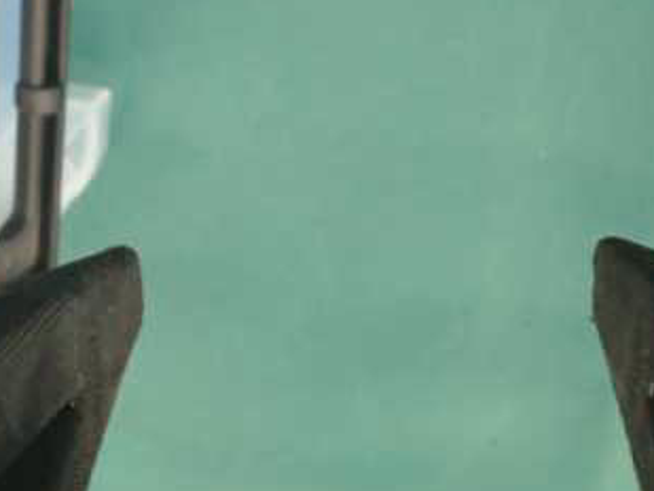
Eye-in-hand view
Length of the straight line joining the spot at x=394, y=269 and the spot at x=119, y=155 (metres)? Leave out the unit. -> 0.085
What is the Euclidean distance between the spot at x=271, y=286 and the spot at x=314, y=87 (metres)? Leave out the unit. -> 0.062
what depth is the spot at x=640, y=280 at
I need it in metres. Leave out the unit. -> 0.142
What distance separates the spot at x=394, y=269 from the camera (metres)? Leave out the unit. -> 0.399
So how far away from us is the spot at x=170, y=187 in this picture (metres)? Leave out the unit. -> 0.396
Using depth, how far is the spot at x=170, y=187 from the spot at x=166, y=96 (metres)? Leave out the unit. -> 0.027
